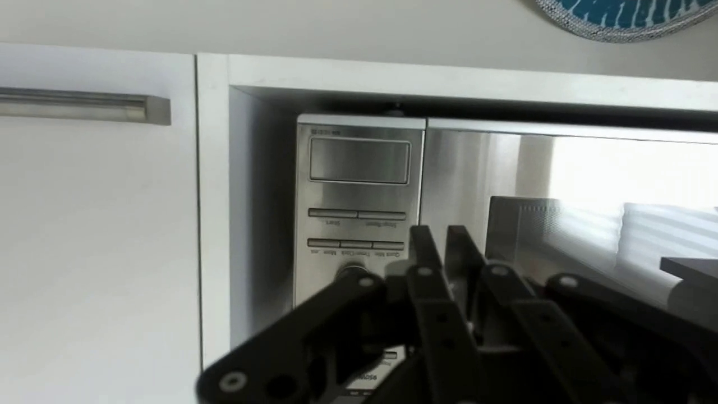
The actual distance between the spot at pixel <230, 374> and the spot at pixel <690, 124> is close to 36.3 cm.
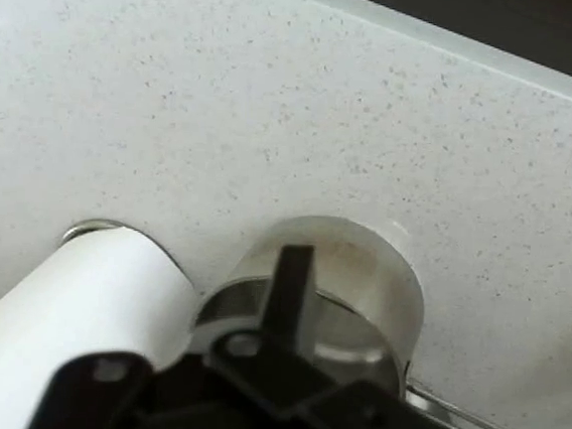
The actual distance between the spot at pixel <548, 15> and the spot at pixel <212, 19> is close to 28.9 cm.
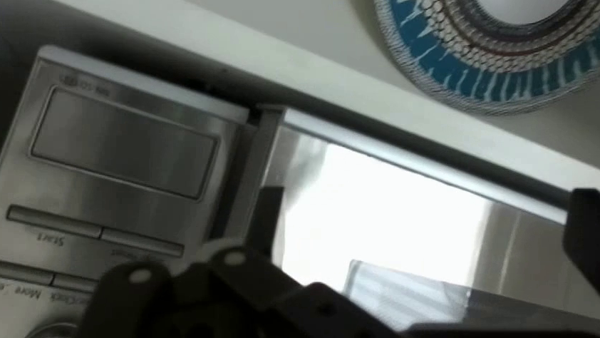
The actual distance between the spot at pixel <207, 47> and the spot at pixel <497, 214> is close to 17.2 cm.
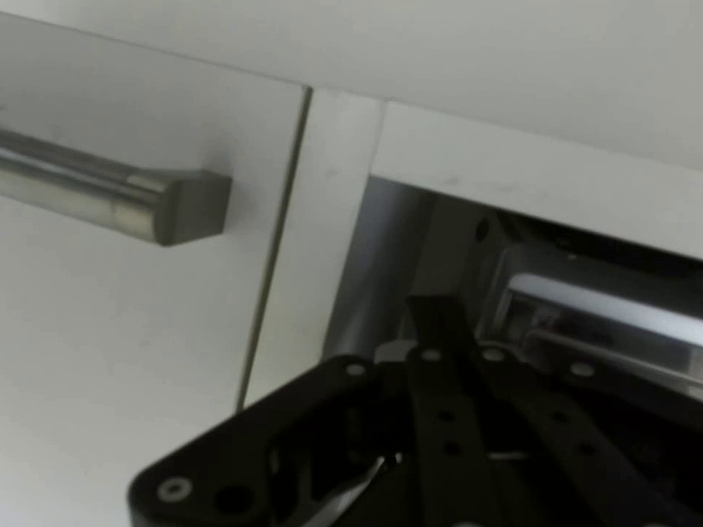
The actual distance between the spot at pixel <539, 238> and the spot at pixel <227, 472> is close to 11.8 cm.
